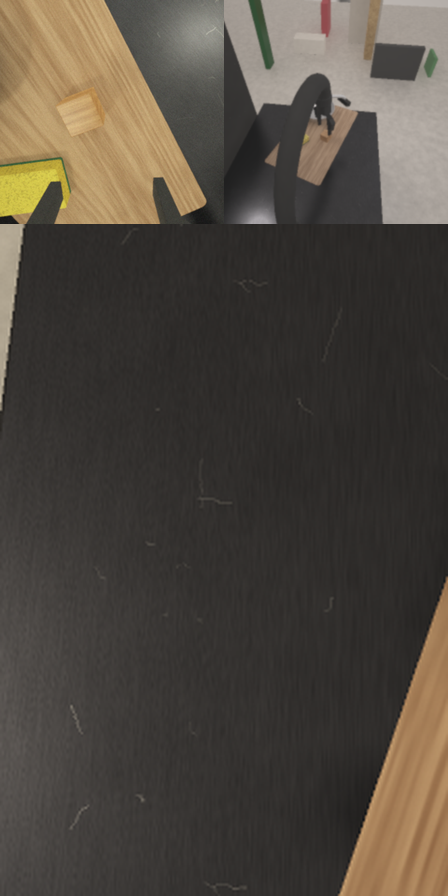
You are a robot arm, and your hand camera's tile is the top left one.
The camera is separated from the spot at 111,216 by 31.9 centimetres.
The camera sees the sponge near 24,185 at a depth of 26.1 centimetres.
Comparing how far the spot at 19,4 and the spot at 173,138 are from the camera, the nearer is the spot at 19,4.
